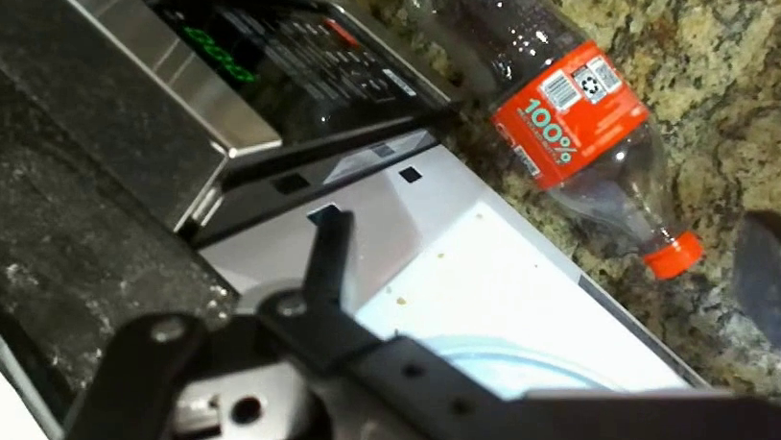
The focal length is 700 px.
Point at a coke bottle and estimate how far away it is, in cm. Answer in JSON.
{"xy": [573, 112], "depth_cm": 36.2}
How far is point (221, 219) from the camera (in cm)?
19.3
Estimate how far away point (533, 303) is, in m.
0.40
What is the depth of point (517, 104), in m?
0.37
